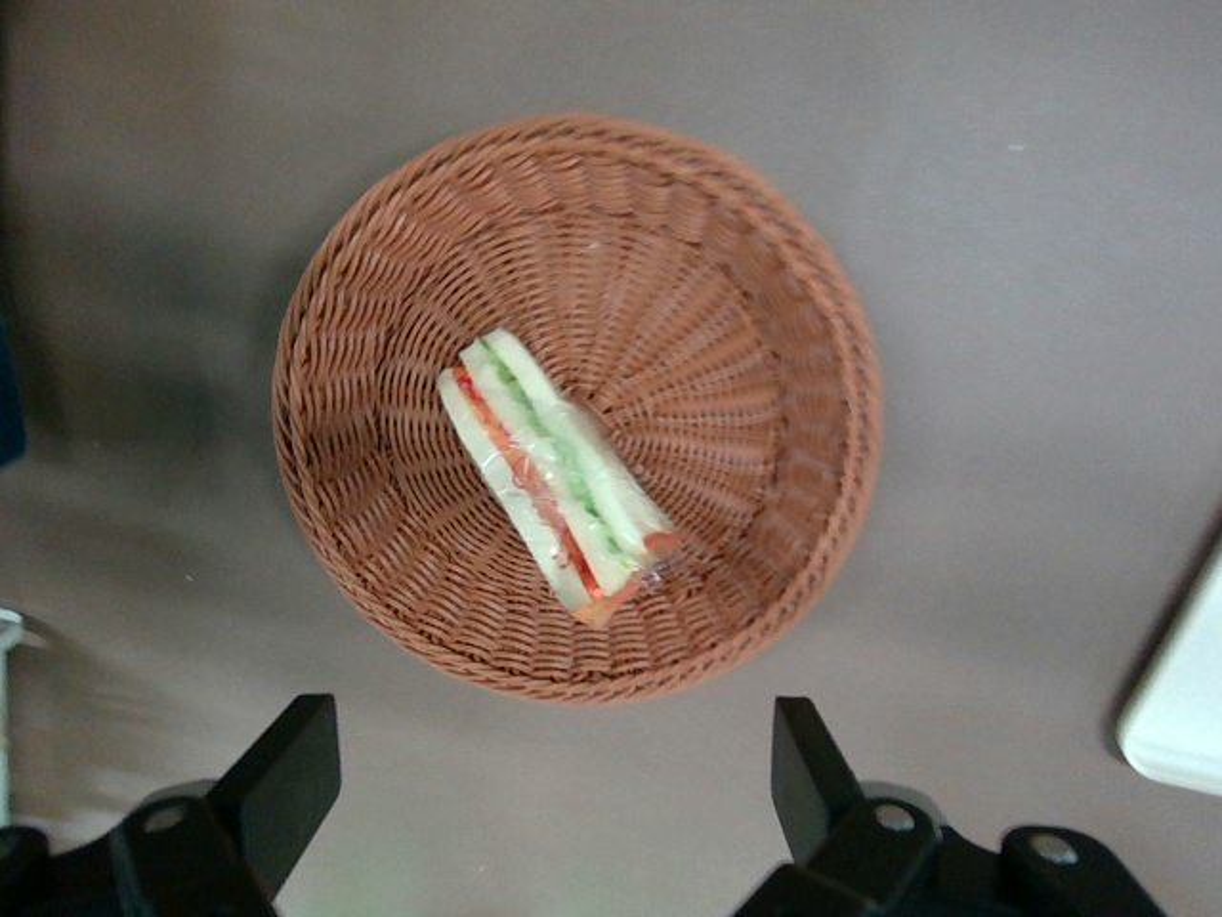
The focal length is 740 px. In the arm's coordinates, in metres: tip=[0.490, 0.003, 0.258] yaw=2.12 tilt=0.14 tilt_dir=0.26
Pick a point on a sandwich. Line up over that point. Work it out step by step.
Sandwich: at (596, 535)
Spot straight below the gripper: (600, 479)
Gap right in the picture ≈ -0.001 m
Gap up in the picture ≈ -0.018 m
Picture right, in the arm's axes = (cos(yaw), sin(yaw)) = (cos(2.12), sin(2.12)) = (-0.522, 0.853)
Picture up, in the arm's axes = (-sin(yaw), cos(yaw)) = (-0.853, -0.522)
Move = gap right × picture right + gap up × picture up = -0.001 × (-0.522, 0.853) + (-0.018) × (-0.853, -0.522) = (0.016, 0.009) m
New position = tip + move = (0.490, 0.003) + (0.016, 0.009) = (0.506, 0.012) m
Length of the move = √(0.016² + 0.009²) = 0.018 m
Lined up to begin with (within 0.02 m)? 0.018 < 0.02, so yes
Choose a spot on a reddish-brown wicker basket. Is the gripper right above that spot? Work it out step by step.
Reddish-brown wicker basket: at (659, 277)
Spot straight below the gripper: (600, 479)
Gap right in the picture ≈ 0.027 m
Gap up in the picture ≈ 0.080 m
Picture right, in the arm's axes = (cos(yaw), sin(yaw)) = (cos(2.12), sin(2.12)) = (-0.522, 0.853)
Picture up, in the arm's axes = (-sin(yaw), cos(yaw)) = (-0.853, -0.522)
Move = gap right × picture right + gap up × picture up = 0.027 × (-0.522, 0.853) + 0.080 × (-0.853, -0.522) = (-0.082, -0.019) m
New position = tip + move = (0.490, 0.003) + (-0.082, -0.019) = (0.408, -0.016) m
Length of the move = √((-0.082)² + (-0.019)²) = 0.084 m
Lined up (within 0.02 m)? 0.084 ≥ 0.02, so no
